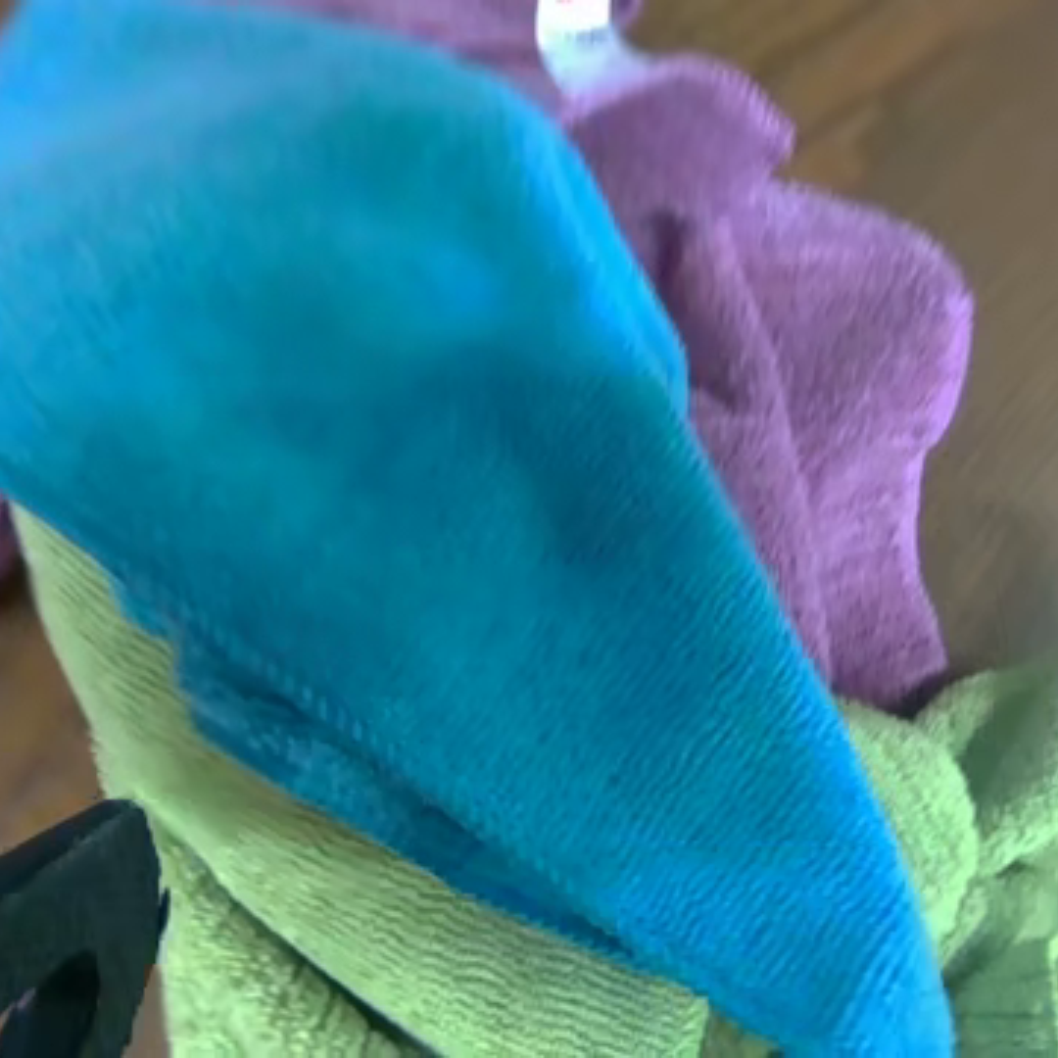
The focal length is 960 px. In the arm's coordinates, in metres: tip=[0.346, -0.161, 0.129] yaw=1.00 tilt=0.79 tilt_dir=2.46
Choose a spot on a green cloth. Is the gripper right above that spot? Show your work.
Green cloth: at (330, 956)
Going straight down, the gripper lands at: (571, 875)
Gap right in the picture ≈ -0.038 m
Gap up in the picture ≈ -0.013 m
Picture right, in the arm's axes = (cos(yaw), sin(yaw)) = (cos(1.00), sin(1.00)) = (0.540, 0.841)
Picture up, in the arm's axes = (-sin(yaw), cos(yaw)) = (-0.841, 0.540)
Move = gap right × picture right + gap up × picture up = -0.038 × (0.540, 0.841) + (-0.013) × (-0.841, 0.540) = (-0.010, -0.039) m
Goal = tip + move = (0.346, -0.161) + (-0.010, -0.039) = (0.336, -0.200) m
Distance to move = √((-0.010)² + (-0.039)²) = 0.040 m
Lined up (within 0.02 m)? 0.040 ≥ 0.02, so no
